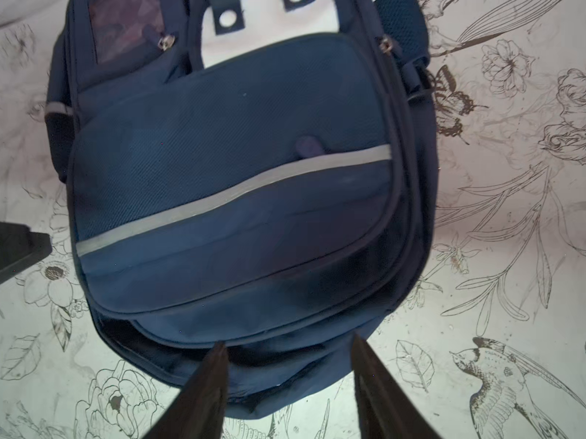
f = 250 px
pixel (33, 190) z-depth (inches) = 11.6
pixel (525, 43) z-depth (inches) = 10.9
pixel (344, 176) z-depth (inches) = 6.5
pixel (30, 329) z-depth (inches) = 10.9
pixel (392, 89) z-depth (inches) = 6.9
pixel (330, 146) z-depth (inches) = 6.7
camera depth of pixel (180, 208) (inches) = 6.9
